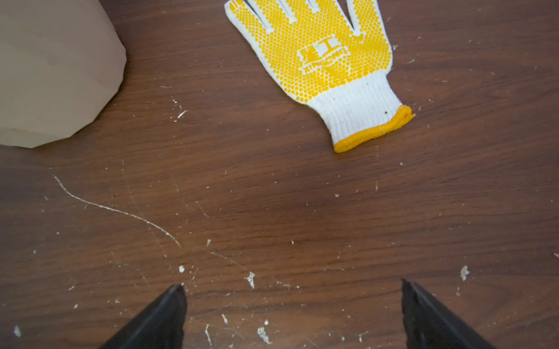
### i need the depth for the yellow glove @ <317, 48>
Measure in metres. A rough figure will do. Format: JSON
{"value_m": 0.22}

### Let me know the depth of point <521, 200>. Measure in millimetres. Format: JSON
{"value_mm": 180}

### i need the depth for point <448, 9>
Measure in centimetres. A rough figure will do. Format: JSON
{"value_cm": 23}

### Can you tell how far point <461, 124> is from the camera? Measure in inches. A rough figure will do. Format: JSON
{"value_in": 8}

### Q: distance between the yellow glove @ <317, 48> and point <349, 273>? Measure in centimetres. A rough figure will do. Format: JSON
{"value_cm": 20}

